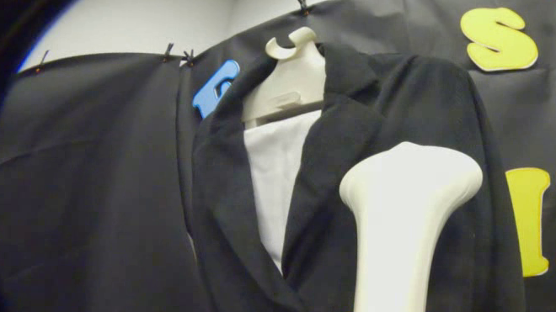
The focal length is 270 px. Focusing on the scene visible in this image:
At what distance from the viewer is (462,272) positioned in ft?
0.582

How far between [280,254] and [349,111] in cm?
19.4

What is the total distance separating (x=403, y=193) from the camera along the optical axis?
125mm

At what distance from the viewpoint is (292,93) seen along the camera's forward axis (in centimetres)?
33.2

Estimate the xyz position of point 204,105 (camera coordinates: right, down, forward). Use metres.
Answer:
(-0.314, -0.238, 1.055)

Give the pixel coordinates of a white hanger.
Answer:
(291, 74)

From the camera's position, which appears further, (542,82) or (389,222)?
(542,82)

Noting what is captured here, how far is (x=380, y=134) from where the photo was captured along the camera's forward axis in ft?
0.777

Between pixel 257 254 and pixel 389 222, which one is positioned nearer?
pixel 389 222

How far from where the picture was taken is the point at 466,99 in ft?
0.735

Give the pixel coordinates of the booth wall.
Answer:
(86, 205)

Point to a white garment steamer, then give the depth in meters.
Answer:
[393,263], 0.102 meters

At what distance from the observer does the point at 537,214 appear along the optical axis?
1.206 feet

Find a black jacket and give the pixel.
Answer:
(348, 223)

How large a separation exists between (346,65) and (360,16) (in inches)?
23.43

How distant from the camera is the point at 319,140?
0.253m

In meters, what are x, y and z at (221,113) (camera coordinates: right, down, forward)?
(-0.080, -0.067, 0.361)

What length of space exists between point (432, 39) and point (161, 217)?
1.048 meters

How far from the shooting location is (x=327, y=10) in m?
0.793

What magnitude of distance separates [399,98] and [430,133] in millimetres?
52

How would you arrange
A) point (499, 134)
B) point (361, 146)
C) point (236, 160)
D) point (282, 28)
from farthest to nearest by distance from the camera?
1. point (282, 28)
2. point (499, 134)
3. point (236, 160)
4. point (361, 146)
